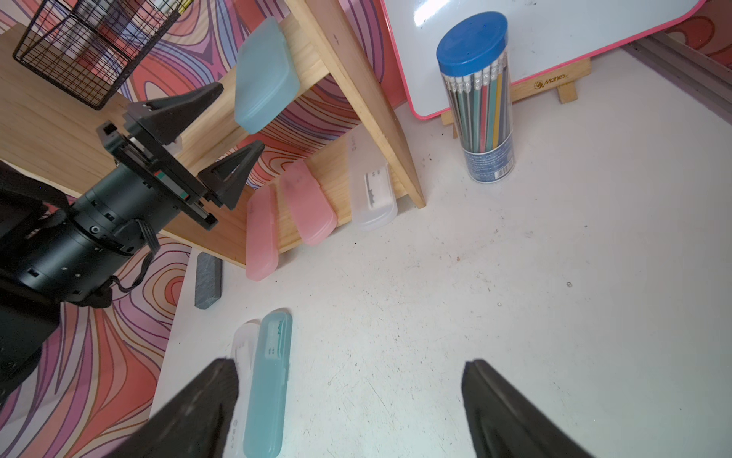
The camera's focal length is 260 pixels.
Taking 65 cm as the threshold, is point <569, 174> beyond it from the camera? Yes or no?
No.
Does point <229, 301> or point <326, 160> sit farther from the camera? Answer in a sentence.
Comparing point <326, 160> and point <229, 301>, the more distant object is point <229, 301>.
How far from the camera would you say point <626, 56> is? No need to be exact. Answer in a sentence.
Point <626, 56> sits 38 cm from the camera.
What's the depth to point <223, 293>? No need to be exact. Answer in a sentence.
The distance from the camera to point <223, 293> is 67 cm.
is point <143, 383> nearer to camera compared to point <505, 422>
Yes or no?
No.
